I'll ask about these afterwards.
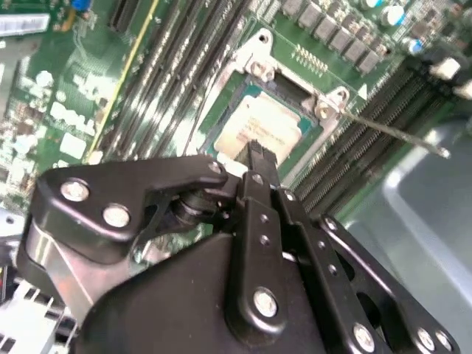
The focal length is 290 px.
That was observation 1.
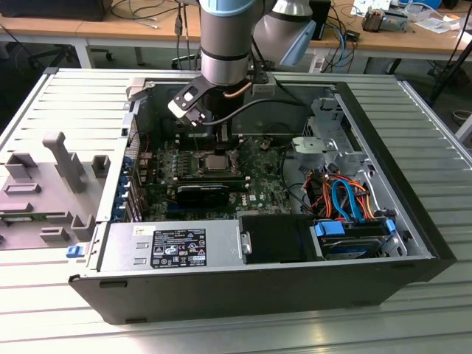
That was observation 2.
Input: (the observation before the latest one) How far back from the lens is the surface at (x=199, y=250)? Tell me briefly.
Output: Maybe 0.079 metres.
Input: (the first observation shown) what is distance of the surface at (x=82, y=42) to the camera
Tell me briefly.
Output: About 0.154 metres from the camera.
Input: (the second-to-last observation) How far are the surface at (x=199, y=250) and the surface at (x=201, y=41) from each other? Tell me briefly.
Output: Straight line: 0.118 metres.
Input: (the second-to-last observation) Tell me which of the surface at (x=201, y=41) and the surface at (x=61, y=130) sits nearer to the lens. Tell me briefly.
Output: It's the surface at (x=201, y=41).
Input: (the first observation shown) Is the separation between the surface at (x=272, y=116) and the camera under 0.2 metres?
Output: yep
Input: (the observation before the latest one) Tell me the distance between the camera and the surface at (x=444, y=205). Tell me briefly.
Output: It's 0.158 metres away.
